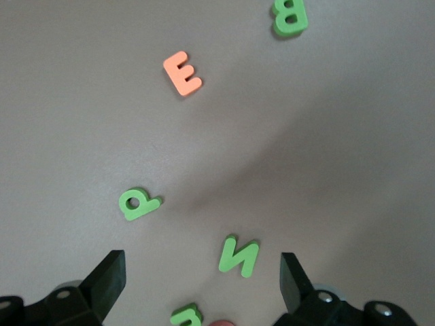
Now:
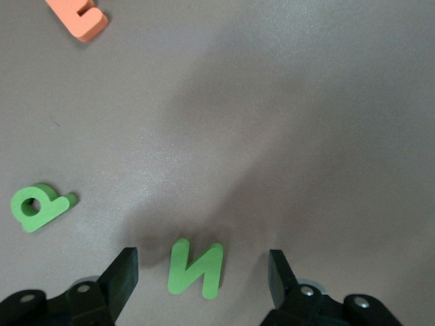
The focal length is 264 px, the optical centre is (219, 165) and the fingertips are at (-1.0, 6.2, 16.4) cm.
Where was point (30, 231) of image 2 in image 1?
[129, 220]
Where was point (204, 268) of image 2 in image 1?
[244, 256]
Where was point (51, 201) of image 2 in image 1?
[147, 201]
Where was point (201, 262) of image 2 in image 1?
[243, 252]
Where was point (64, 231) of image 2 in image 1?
[152, 222]
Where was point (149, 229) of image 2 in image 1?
[209, 226]
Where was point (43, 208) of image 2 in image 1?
[141, 205]
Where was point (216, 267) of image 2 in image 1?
[253, 256]
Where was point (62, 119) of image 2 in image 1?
[161, 147]
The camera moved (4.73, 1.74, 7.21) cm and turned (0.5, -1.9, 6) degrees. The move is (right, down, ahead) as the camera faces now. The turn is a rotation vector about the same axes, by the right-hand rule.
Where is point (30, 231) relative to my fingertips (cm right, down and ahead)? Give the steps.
Match in image 1: (129, 220)
Lens distortion: small
Corrected for the turn = (129, 220) rotated by (-0.5, 1.9, -6) degrees = (145, 230)
Shift in x = 145 - 30 = 115 px
Pixels from centre = 145 - 219 = -74 px
Depth = (focal length * move right - pixels from centre * move ahead) / shift = (264 * 4.73 - (-74) * 7.21) / 115 = (1248.72 - (-533.54)) / 115 = 1782.26 / 115 = 15.5 cm
Right of the camera = (x - centre x) * depth / focal length = (30 - 219) * 15.5 / 264 = -11.1 cm
Down from the camera = (y - centre y) * depth / focal length = (231 - 165) * 15.5 / 264 = 3.9 cm
From the fingertips = (right, down, depth) - fingertips = (-11.1, 3.9, 15.5) - (-1.0, 6.2, 16.4) = (-10.1, -2.3, -0.9) cm
If I closed now, would that point be between the fingertips? no
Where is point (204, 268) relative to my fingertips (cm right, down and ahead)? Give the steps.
Match in image 1: (244, 256)
Lens distortion: small
Corrected for the turn = (244, 256) rotated by (-0.5, 1.9, -6) degrees = (263, 255)
Shift in x = 263 - 204 = 59 px
Pixels from centre = 263 - 219 = 44 px
Depth = (focal length * move right - pixels from centre * move ahead) / shift = (264 * 4.73 - 44 * 7.21) / 59 = (1248.72 - 317.24) / 59 = 931.48 / 59 = 15.8 cm
Right of the camera = (x - centre x) * depth / focal length = (204 - 219) * 15.8 / 264 = -0.9 cm
Down from the camera = (y - centre y) * depth / focal length = (268 - 165) * 15.8 / 264 = 6.2 cm
From the fingertips = (right, down, depth) - fingertips = (-0.9, 6.2, 15.8) - (-1.0, 6.2, 16.4) = (0.1, 0.0, -0.6) cm
If I closed now, would that point be between the fingertips? yes
